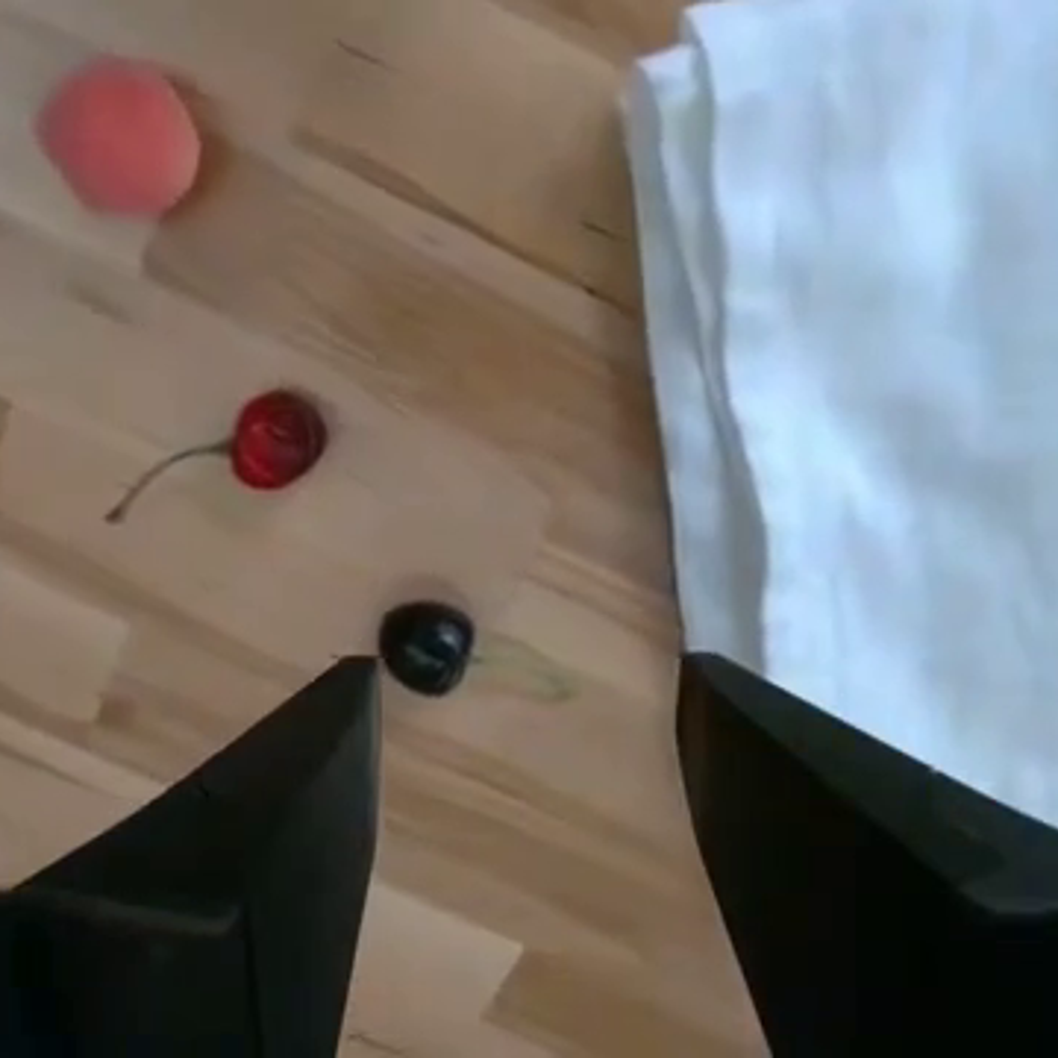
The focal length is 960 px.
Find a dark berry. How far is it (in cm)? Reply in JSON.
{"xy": [430, 645], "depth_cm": 23.8}
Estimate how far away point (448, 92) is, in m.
0.22
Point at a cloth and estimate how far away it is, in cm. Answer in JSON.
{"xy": [950, 412], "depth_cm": 21.6}
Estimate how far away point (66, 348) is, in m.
0.24
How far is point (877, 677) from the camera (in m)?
0.24
